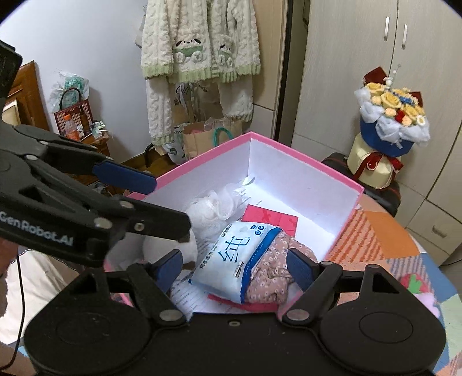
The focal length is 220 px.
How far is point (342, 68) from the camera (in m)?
0.646
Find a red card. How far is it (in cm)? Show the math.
Location: (259, 214)
Opposite edges: (245, 211), (296, 227)
Size in the image = √((296 - 245)² + (227 - 211)²) = 53 px
Physical size ≈ 9.0 cm
Distance from the camera = focal length × physical size / size in the image = 220 × 9.0 / 53 = 37.4 cm
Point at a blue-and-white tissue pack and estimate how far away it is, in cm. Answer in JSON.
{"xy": [223, 273], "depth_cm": 25.1}
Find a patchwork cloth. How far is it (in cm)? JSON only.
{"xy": [372, 237], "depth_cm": 34.2}
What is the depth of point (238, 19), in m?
0.713
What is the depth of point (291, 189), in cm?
35.2
